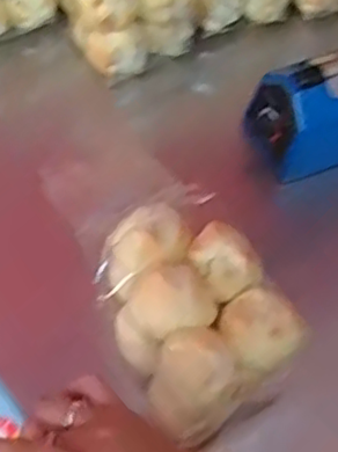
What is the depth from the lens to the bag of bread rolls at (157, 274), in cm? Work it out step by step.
Opposite edges: (74, 152), (247, 408)
Physical size across the line of sight ~ 22.1 cm
Apparent size = sqrt((247 - 74)**2 + (408 - 152)**2) = 309 px
Focal length ~ 730 px
Distance = focal length * physical size / apparent size = 730 * 22.1 / 309 = 52.2 cm
